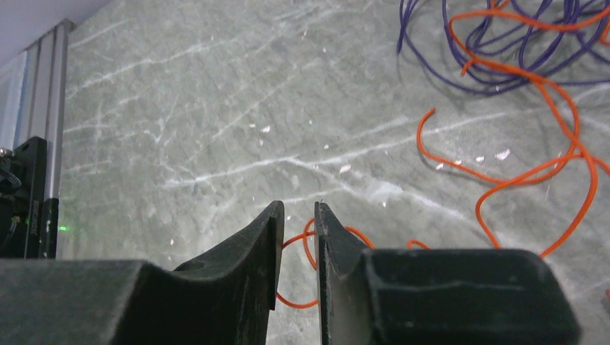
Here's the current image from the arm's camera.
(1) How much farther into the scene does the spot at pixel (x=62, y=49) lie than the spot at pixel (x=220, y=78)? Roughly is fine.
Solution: around 136 mm
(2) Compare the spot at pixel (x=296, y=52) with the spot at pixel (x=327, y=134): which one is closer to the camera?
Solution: the spot at pixel (x=327, y=134)
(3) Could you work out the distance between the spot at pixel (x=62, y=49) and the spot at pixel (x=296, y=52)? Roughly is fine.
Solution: around 352 mm
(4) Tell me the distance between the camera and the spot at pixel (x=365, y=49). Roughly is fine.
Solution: around 213 mm
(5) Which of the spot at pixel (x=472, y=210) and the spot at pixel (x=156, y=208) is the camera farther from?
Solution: the spot at pixel (x=156, y=208)
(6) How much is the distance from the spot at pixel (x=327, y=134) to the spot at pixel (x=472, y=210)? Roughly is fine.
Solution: around 94 mm
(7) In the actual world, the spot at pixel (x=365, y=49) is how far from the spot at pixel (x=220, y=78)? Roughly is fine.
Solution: around 121 mm
